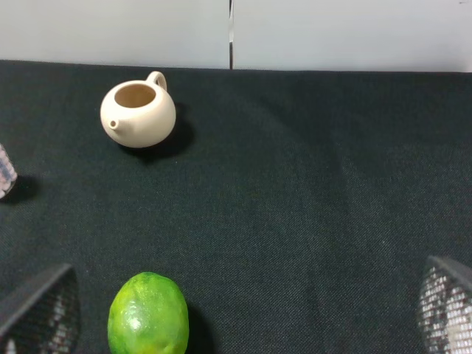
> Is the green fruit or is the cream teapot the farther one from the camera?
The cream teapot
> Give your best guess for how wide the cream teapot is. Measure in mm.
86 millimetres
